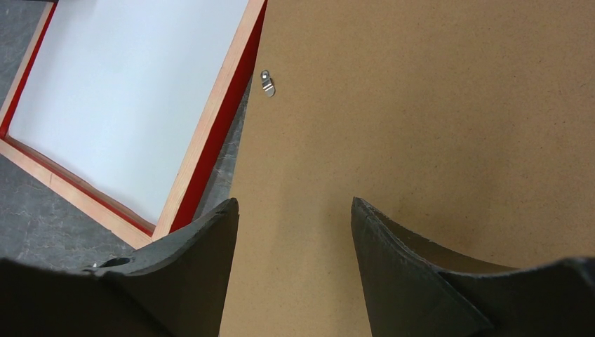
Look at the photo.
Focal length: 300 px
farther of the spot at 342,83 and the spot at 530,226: spot at 342,83
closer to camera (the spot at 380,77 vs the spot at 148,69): spot at 380,77
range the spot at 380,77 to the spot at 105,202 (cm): 27
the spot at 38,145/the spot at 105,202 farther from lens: spot at 38,145
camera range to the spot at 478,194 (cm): 16
